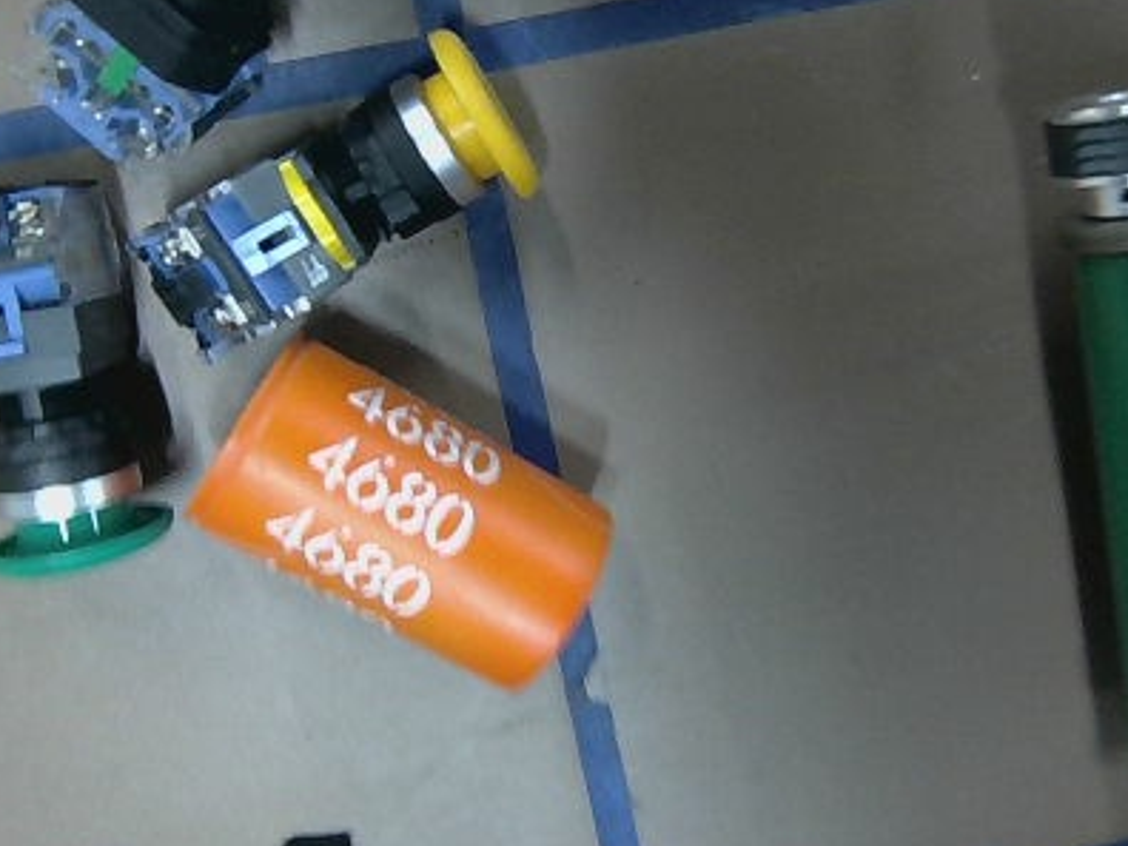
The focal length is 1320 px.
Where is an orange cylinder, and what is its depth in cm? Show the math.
Location: (343, 482)
Edges: (238, 423), (581, 608)
Apparent size = √((581 − 238)² + (608 − 423)²) = 390 px
Real size ≈ 7.9 cm
Distance from the camera = focal length × real size ÷ apparent size = 1320 × 7.9 ÷ 390 = 26.7 cm
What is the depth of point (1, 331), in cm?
25.8
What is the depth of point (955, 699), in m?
0.339
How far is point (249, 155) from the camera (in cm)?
29.1
